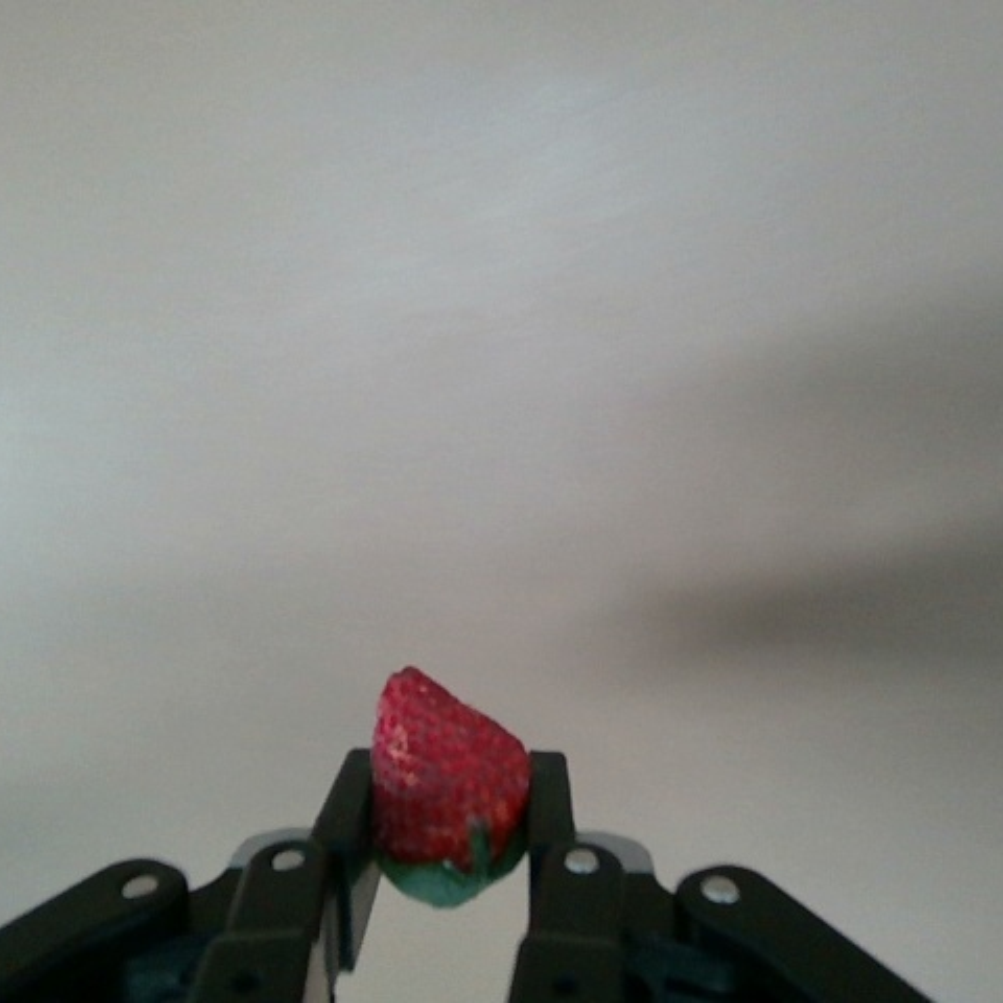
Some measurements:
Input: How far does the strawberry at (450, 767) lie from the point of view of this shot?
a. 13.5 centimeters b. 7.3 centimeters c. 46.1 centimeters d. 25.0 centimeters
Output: a
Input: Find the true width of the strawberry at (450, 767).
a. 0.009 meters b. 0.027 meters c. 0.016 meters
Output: b
